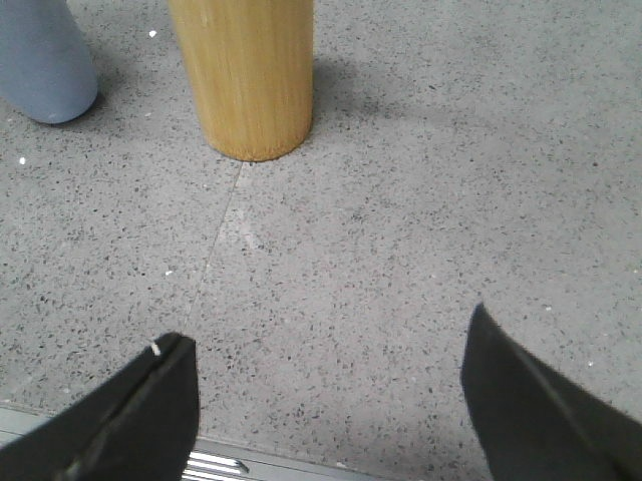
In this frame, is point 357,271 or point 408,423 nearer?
point 408,423

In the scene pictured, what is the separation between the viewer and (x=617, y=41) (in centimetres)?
41.1

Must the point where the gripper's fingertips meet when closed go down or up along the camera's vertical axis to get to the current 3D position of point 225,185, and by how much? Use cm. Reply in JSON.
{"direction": "up", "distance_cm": 6.1}

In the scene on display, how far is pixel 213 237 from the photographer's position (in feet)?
1.008

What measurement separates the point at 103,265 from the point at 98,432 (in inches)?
9.55

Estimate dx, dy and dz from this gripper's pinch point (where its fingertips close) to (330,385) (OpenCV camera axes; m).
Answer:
(0.004, 0.050, 0.142)

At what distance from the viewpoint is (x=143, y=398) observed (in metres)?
0.087

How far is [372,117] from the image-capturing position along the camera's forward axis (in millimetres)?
363

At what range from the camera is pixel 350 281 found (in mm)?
291

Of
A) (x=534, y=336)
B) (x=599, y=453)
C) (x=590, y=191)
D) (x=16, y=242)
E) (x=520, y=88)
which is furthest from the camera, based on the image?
(x=520, y=88)

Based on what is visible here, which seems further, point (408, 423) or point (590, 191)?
point (590, 191)

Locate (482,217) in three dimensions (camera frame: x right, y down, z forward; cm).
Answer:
(10.5, -0.7, 31.5)

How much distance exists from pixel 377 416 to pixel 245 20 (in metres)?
0.210

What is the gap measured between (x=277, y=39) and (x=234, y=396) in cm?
18.9

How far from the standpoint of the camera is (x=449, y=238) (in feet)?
1.007

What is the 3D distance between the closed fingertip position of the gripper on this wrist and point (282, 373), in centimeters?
15.4

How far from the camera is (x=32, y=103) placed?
0.329 meters

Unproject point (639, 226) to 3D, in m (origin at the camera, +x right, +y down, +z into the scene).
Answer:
(0.201, -0.001, 0.312)

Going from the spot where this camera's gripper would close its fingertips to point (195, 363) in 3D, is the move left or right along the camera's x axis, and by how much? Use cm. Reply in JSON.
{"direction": "left", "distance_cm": 3.1}

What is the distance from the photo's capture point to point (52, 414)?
25.1cm

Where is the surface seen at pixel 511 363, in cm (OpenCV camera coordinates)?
(3.6, 2.5, 9.2)

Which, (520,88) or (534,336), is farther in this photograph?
(520,88)

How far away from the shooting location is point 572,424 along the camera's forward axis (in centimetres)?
7.2

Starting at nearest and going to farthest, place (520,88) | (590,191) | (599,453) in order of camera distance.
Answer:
(599,453), (590,191), (520,88)

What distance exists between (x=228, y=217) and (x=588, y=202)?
0.232 meters

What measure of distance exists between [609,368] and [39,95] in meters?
0.377

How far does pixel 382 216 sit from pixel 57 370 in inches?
8.02
